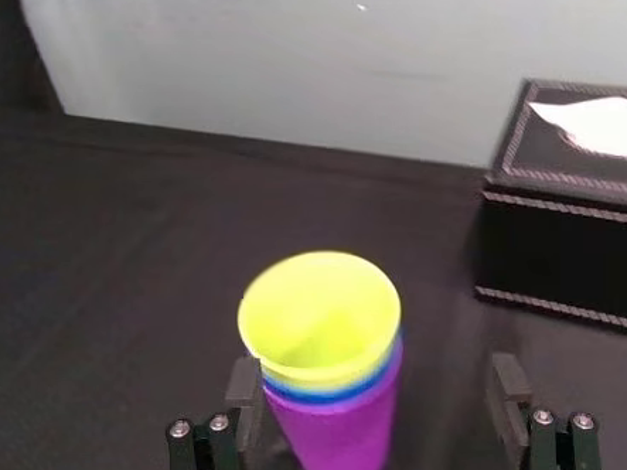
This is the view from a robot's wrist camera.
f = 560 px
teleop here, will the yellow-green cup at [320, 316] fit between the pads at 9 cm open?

yes

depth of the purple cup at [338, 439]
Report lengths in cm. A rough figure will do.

about 23 cm

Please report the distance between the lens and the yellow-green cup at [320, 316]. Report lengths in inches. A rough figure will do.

about 10 in

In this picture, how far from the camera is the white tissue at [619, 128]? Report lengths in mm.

about 311 mm

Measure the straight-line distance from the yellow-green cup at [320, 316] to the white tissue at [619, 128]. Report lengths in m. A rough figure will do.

about 0.20 m

